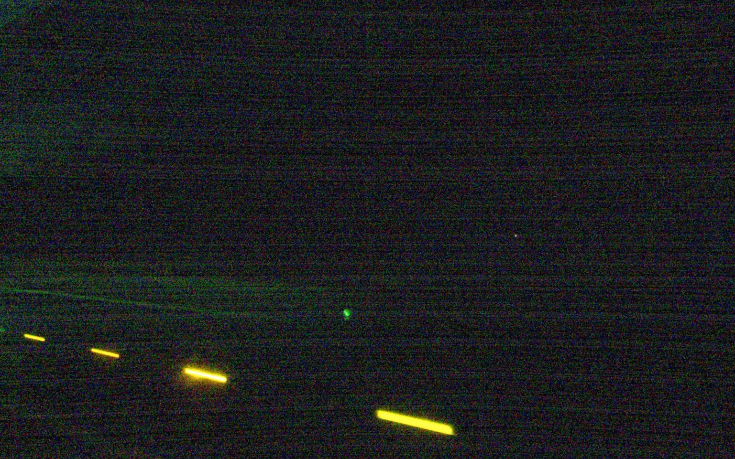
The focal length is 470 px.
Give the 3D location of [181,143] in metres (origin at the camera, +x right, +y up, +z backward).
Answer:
(-1.35, 0.61, -3.56)

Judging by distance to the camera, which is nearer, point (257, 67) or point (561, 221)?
point (561, 221)

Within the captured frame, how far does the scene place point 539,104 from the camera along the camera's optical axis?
196cm

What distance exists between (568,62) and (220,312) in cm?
255

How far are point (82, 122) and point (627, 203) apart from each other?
453 centimetres

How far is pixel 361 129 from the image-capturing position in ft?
8.28

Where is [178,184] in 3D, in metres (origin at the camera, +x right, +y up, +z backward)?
(-1.38, 0.32, -3.57)

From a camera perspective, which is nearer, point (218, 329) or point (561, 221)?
point (561, 221)

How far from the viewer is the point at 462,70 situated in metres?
2.24

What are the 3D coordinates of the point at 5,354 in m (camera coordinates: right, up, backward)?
(-4.82, -1.61, -6.65)

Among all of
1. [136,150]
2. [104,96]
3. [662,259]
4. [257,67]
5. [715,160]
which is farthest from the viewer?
[104,96]

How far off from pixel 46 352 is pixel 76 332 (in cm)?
72

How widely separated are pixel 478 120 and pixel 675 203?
895 millimetres

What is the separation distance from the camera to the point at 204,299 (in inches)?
131

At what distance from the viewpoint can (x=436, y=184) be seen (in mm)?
2344

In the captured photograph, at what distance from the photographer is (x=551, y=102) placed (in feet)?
6.29

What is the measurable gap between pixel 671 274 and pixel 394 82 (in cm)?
154

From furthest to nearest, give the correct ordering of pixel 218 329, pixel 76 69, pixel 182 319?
pixel 76 69 → pixel 182 319 → pixel 218 329

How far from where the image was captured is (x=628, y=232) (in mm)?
1801

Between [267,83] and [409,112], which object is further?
[267,83]

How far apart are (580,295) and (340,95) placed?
1.63m

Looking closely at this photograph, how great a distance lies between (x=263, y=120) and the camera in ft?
9.90

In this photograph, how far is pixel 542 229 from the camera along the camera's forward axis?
1.95 m
